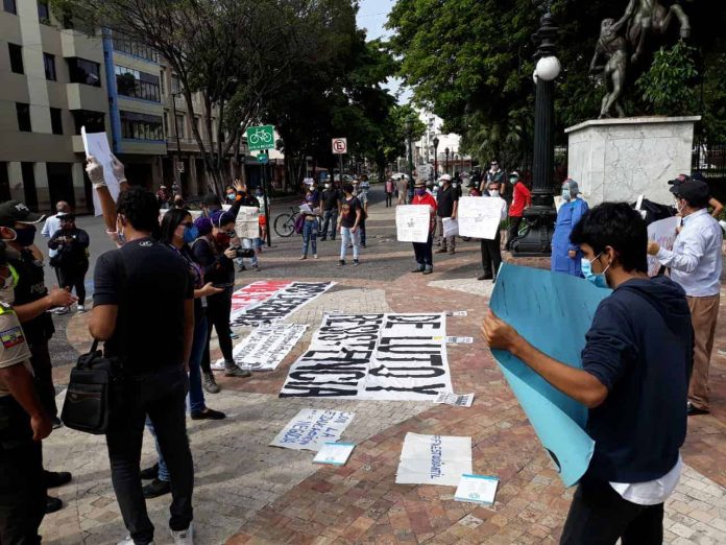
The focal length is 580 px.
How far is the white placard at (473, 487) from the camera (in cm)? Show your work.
Endpoints: (456, 486), (496, 491)
Actual size ≈ 26.0 cm
Apparent size = √((496 - 456)² + (491 - 486)²) = 40 px
Distance = focal length · actual size / apparent size = 580 · 26.0 / 40 = 377.0 cm
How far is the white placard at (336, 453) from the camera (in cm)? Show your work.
Endpoints: (313, 461), (354, 446)
Actual size ≈ 33.3 cm
Apparent size = √((354 - 313)² + (461 - 446)²) = 44 px
Distance = focal length · actual size / apparent size = 580 · 33.3 / 44 = 439.0 cm
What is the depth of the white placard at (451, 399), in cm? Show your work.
Endpoints: (435, 399), (473, 400)
Actual size ≈ 35.4 cm
Apparent size = √((473 - 435)² + (400 - 399)²) = 38 px
Distance = focal length · actual size / apparent size = 580 · 35.4 / 38 = 540.3 cm
